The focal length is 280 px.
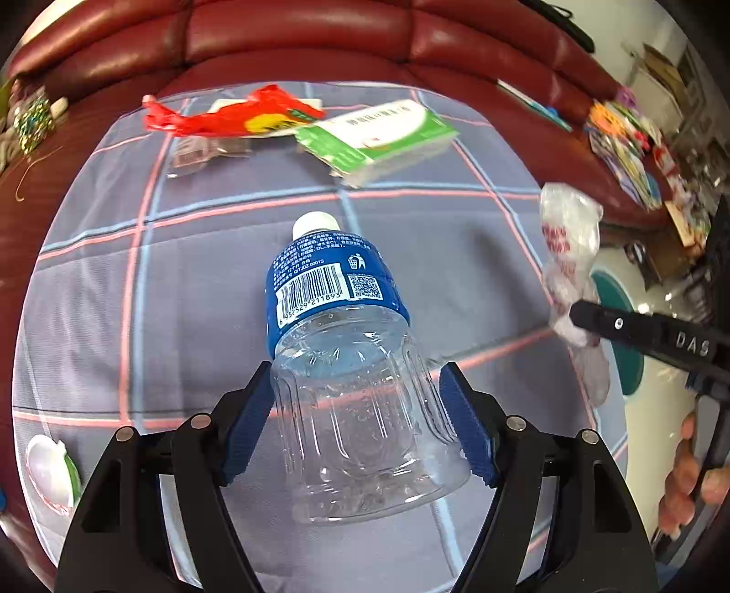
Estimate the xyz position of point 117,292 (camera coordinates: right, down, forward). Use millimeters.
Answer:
(-172, -4, 148)

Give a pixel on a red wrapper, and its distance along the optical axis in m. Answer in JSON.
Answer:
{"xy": [227, 119], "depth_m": 0.209}

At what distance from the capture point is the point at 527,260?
22.8 centimetres

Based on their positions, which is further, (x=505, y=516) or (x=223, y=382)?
(x=223, y=382)

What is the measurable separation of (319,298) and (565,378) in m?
0.22

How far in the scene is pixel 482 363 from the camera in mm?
175

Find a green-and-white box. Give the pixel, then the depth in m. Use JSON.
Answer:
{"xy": [378, 135], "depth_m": 0.215}

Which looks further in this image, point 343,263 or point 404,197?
point 404,197

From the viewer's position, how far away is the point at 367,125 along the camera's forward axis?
8.66 inches

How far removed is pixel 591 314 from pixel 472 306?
89 mm

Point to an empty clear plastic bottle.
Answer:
(346,365)

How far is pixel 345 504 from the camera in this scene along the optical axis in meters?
0.10

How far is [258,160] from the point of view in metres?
0.22

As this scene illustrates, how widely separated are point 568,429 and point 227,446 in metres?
0.24

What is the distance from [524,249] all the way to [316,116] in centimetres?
26.1

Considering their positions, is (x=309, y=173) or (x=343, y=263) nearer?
(x=343, y=263)

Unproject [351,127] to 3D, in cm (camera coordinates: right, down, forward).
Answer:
(-0.5, -14.8, 21.4)

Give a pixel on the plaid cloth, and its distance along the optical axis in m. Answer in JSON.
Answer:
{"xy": [182, 283], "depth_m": 0.162}

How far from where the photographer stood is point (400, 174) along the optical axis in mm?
243

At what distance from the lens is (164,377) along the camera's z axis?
13.4 cm

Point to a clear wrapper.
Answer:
(200, 154)

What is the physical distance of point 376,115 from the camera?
23.2cm
